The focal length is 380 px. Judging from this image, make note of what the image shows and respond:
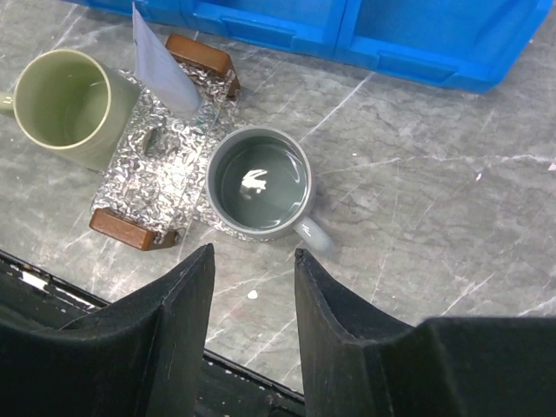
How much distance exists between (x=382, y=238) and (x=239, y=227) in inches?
6.47

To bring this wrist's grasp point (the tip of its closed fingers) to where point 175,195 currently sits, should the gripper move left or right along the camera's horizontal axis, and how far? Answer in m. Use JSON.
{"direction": "left", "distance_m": 0.083}

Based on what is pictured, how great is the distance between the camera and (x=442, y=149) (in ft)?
1.301

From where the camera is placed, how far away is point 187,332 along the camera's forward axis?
100 mm

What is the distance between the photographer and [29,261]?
40.9 centimetres

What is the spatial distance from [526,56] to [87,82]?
45.9cm

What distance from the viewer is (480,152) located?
0.395 metres

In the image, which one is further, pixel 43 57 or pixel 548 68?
pixel 548 68

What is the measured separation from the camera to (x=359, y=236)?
15.57 inches

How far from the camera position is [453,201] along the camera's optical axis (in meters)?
0.394

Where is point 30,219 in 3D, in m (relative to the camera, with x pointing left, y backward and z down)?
(0.277, -0.411, 0.012)

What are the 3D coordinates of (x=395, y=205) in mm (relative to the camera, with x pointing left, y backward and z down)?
(-122, -396, -3)

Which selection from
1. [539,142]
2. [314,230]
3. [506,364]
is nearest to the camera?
[506,364]

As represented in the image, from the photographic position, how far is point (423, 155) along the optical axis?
39.7 centimetres

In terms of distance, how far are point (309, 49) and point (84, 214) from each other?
297mm

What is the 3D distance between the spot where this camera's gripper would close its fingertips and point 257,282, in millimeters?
256

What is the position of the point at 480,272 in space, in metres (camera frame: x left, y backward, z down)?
(-0.207, -0.389, 0.065)

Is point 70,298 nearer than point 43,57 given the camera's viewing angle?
No

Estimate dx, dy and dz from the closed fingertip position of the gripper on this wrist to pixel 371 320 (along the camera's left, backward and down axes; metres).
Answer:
(-0.029, 0.072, 0.005)

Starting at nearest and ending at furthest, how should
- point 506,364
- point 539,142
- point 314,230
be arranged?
point 506,364
point 314,230
point 539,142

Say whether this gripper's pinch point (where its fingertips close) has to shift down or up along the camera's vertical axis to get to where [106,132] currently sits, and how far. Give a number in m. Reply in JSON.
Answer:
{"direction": "up", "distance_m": 0.085}

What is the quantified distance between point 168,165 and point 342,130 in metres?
0.184

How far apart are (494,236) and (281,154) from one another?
0.770 ft

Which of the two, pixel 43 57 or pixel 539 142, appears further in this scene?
pixel 539 142

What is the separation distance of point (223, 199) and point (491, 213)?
0.273 metres

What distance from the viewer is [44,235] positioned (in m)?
0.409

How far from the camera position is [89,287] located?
0.404 metres
